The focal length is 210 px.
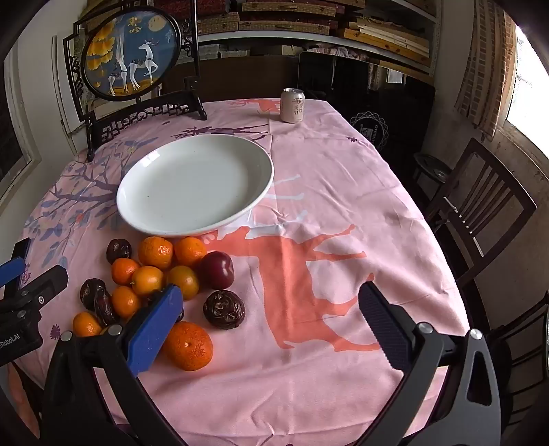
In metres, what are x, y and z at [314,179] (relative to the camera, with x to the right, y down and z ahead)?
(0.071, -0.074, 0.343)

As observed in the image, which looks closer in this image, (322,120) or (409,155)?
(322,120)

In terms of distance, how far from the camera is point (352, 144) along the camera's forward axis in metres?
0.430

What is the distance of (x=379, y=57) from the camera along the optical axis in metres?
0.913

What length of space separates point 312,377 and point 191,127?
577 millimetres

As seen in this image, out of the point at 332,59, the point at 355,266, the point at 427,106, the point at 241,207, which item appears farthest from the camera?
the point at 427,106

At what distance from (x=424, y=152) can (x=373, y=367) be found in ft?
5.259

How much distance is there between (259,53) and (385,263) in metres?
1.370

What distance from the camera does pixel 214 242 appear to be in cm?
25.8

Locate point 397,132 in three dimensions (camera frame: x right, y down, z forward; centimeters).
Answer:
(83.6, -60.9, 113.0)

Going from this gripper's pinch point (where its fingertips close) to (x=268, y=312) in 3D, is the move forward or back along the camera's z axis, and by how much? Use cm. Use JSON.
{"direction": "forward", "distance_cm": 7.2}

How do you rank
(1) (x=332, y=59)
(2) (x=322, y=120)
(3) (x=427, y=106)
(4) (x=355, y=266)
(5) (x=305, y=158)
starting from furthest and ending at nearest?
1. (3) (x=427, y=106)
2. (1) (x=332, y=59)
3. (2) (x=322, y=120)
4. (5) (x=305, y=158)
5. (4) (x=355, y=266)

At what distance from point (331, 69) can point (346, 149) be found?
2.891 feet

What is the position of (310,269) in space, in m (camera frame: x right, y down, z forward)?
(0.043, 0.051, 0.233)

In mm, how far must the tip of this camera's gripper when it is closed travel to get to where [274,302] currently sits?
91

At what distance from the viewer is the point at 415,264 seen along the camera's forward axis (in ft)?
0.745

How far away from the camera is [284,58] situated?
0.928 meters

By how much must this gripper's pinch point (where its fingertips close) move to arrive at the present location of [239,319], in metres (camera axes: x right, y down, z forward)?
(-0.031, 0.053, 0.053)

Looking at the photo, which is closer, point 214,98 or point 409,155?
point 214,98

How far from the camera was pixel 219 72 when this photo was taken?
0.974 meters

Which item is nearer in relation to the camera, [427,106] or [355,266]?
[355,266]

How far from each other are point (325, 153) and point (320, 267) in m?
0.261

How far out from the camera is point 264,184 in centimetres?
29.3

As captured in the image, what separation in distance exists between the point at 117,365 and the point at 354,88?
136.6 centimetres

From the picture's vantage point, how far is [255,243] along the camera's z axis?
0.259 m

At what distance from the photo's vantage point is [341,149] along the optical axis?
0.415m

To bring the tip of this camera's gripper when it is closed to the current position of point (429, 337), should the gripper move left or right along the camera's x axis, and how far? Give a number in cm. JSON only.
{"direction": "right", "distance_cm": 5.8}
